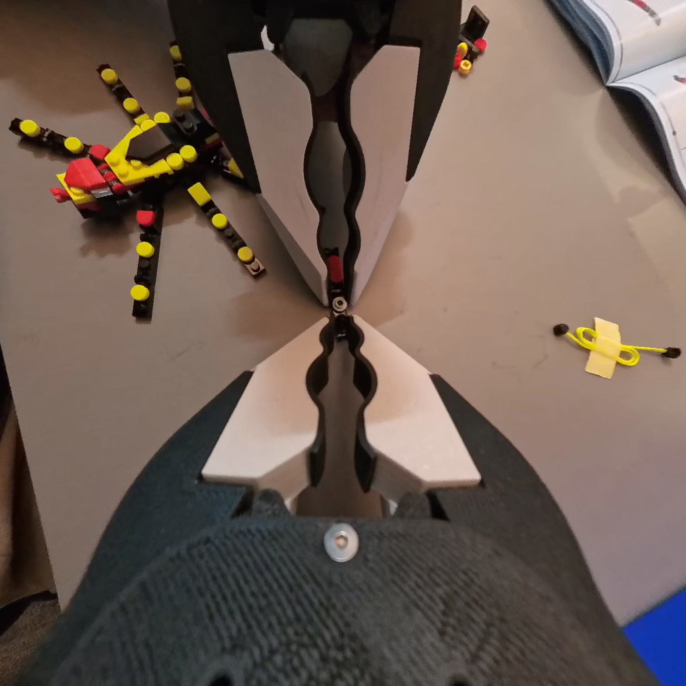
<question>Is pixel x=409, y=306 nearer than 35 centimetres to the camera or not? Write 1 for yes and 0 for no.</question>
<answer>1</answer>
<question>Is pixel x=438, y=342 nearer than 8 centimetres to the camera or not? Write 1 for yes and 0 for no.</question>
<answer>0</answer>
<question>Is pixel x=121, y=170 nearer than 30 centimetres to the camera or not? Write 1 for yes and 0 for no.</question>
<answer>1</answer>
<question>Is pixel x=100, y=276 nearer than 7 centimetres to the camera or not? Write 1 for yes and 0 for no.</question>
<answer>0</answer>
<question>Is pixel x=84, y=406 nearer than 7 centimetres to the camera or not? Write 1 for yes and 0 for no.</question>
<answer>0</answer>
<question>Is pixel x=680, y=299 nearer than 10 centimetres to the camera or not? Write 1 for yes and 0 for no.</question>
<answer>0</answer>
